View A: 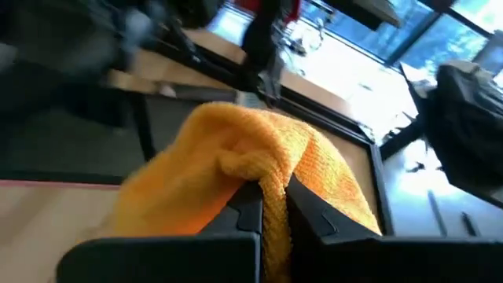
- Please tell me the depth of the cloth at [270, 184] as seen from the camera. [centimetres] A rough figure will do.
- 9 cm
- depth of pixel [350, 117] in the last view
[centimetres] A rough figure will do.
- 71 cm
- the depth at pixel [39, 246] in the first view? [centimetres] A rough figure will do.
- 29 cm
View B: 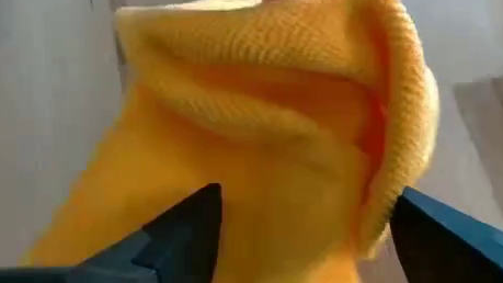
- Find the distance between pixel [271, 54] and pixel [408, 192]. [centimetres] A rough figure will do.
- 5 cm
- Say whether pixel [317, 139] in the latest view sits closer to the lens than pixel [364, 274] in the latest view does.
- Yes
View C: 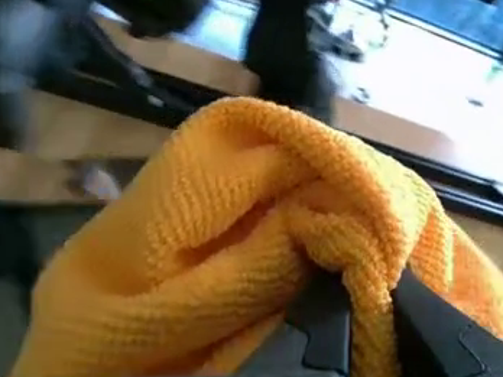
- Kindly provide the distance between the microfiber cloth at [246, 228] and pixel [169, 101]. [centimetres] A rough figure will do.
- 46 cm
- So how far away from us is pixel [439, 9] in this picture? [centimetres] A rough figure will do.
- 311 cm
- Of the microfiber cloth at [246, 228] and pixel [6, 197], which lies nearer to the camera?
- The microfiber cloth at [246, 228]
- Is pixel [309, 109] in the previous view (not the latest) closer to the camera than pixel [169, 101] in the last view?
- Yes
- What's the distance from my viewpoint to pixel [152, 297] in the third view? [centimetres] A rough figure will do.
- 10 cm
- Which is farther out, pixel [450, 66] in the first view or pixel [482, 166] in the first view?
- Pixel [450, 66] in the first view
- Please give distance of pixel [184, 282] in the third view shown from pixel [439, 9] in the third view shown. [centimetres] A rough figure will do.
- 353 cm
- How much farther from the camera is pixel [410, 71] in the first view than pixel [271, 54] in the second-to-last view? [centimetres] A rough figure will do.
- 117 cm
